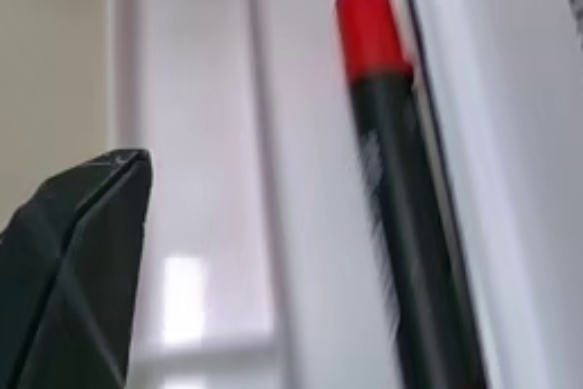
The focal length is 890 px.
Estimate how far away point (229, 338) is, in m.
0.21
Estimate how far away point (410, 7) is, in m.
0.25
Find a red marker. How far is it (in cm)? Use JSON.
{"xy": [405, 200], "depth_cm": 21.4}
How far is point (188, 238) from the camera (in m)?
0.22
